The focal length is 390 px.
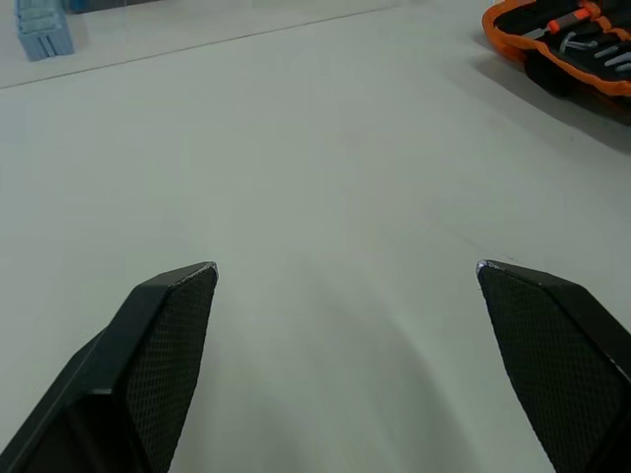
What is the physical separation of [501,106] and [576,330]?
203mm

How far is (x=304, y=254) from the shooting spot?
0.161 metres

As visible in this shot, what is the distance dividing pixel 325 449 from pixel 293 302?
0.052 m

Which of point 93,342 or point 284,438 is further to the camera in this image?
point 284,438

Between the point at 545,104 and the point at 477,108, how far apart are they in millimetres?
42

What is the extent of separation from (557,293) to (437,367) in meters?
0.066

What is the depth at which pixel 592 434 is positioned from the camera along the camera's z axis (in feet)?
0.202

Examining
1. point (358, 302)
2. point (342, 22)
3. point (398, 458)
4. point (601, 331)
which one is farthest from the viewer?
point (342, 22)

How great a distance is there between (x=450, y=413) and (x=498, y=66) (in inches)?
9.35

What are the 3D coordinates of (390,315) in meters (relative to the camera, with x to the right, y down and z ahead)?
(0.028, 0.029, 0.142)

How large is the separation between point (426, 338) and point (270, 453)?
6.3 cm

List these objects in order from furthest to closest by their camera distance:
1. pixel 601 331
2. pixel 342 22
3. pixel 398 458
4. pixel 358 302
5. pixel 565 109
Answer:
pixel 342 22 > pixel 565 109 > pixel 358 302 > pixel 398 458 > pixel 601 331

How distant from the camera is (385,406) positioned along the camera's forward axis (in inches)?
4.79

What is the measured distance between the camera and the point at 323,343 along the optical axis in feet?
0.445

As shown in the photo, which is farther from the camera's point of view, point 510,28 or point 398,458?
point 510,28

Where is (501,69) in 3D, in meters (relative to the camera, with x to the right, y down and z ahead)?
(0.125, -0.112, 0.260)

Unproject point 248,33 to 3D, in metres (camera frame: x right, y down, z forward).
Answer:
(-0.053, -0.161, 0.309)

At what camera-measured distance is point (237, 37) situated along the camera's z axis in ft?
1.003

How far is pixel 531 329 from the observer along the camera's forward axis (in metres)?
0.078

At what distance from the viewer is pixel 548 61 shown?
0.243 meters

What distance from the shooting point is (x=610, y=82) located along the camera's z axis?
212mm

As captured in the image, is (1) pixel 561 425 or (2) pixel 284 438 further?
(2) pixel 284 438

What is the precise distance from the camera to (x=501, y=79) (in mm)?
251
